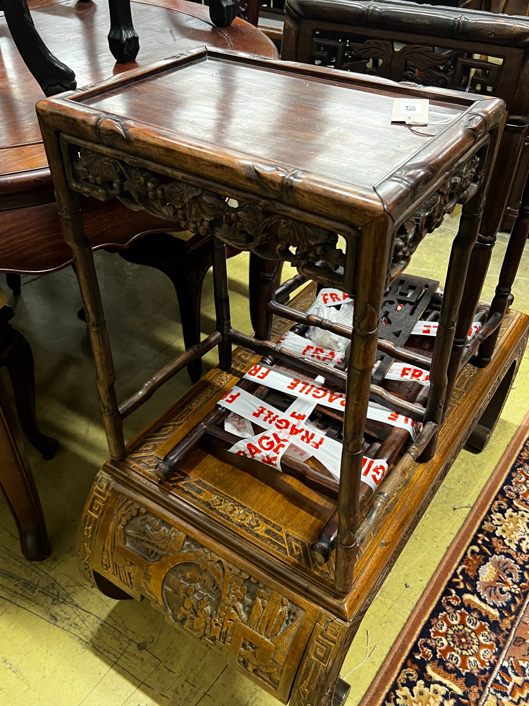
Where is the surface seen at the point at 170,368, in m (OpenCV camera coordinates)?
(-0.20, 0.03, 1.24)

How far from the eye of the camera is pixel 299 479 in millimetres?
1144

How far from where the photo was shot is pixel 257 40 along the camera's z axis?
172 centimetres

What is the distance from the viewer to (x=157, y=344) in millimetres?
1967

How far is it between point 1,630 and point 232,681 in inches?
19.5

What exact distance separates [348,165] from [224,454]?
0.70 m

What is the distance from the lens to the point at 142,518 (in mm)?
1125

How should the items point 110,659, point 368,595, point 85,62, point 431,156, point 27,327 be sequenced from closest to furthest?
point 431,156
point 368,595
point 110,659
point 85,62
point 27,327

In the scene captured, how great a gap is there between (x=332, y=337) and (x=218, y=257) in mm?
361

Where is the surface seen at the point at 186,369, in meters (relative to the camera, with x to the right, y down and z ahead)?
(-0.25, 0.05, 1.89)

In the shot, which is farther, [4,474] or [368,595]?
[4,474]

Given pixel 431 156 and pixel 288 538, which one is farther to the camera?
pixel 288 538

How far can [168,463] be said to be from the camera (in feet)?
3.73

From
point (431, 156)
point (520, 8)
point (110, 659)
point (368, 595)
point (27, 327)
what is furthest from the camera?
point (520, 8)

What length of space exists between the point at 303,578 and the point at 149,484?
0.34m

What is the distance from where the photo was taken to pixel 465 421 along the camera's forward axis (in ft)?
4.38

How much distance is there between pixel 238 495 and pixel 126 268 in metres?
1.42

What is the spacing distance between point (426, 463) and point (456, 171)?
0.66 m

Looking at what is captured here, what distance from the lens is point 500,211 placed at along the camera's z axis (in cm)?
116

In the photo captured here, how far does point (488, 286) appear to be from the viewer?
231cm

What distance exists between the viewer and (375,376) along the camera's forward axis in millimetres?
1380

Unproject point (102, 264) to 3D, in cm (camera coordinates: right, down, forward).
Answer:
(-64, -35, 234)
